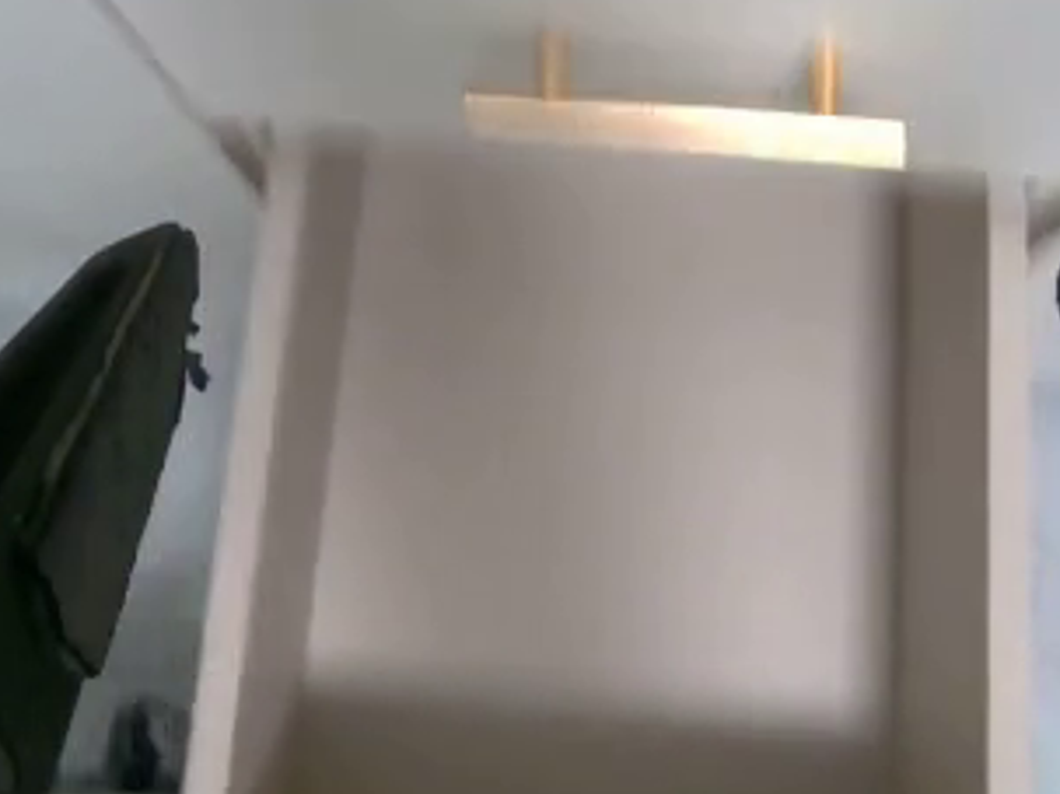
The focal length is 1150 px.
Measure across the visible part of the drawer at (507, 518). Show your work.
True size ≈ 35.2 cm
Opposite edges: (225, 513), (1026, 530)
Size in pixels = √((1026 − 225)² + (530 − 513)²) = 801 px
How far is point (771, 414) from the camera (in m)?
0.609
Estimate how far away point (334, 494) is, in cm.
62.1
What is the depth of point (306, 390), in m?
0.592
